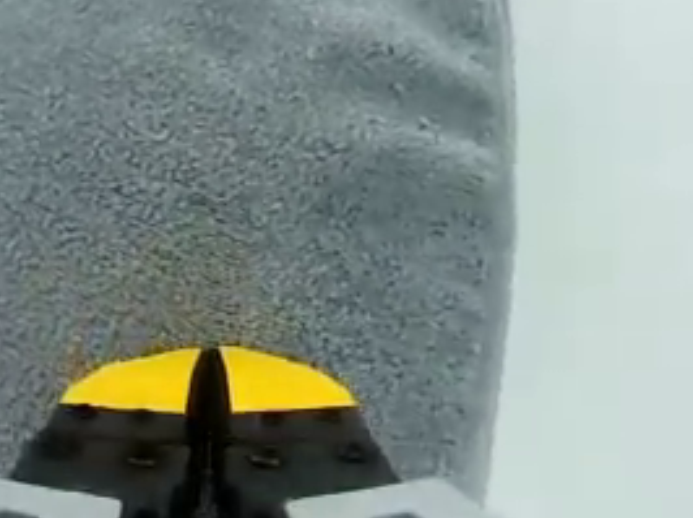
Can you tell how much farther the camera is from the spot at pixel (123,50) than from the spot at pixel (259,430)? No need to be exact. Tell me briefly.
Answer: 2 inches farther.
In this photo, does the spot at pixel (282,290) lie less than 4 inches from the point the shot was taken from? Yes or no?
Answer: no
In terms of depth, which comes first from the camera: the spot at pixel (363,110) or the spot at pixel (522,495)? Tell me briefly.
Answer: Should be the spot at pixel (522,495).
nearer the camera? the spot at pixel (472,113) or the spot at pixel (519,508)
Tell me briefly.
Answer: The spot at pixel (519,508) is closest.
